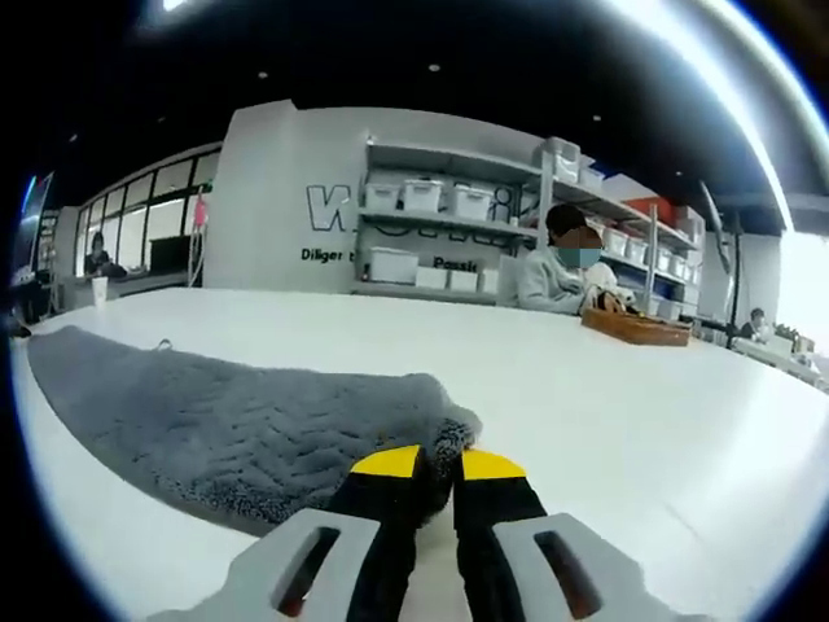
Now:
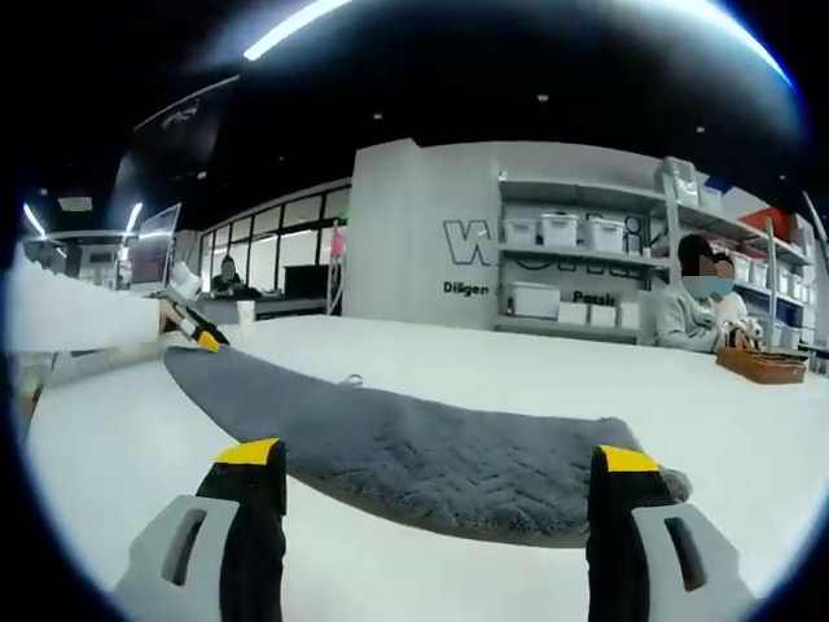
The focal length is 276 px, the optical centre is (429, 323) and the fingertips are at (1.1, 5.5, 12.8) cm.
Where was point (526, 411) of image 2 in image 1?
[318, 368]
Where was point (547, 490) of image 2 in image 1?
[290, 462]
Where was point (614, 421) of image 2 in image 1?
[422, 377]
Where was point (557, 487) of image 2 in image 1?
[307, 460]
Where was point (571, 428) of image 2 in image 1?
[360, 386]
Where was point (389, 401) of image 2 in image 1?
[175, 360]
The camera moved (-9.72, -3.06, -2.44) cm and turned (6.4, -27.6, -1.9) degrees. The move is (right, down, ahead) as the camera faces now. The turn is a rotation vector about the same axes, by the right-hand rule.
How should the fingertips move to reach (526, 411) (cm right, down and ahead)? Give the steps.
Match in image 1: (318, 368)
Lens distortion: too large to triangulate
Depth by eye: about 30.6 cm
Right of the camera: about 11.7 cm
Down from the camera: about 10.6 cm
Offset = (right, down, depth) - fingertips = (11.7, 10.6, 30.6) - (1.1, 5.5, 12.8) = (10.6, 5.1, 17.8) cm
Between the fingers? no
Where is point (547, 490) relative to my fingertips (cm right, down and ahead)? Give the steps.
Match in image 1: (290, 462)
Lens distortion: too large to triangulate
Depth by eye: about 15.5 cm
Right of the camera: about 8.3 cm
Down from the camera: about 11.7 cm
Offset = (right, down, depth) - fingertips = (8.3, 11.7, 15.5) - (1.1, 5.5, 12.8) = (7.2, 6.2, 2.7) cm
Between the fingers? no
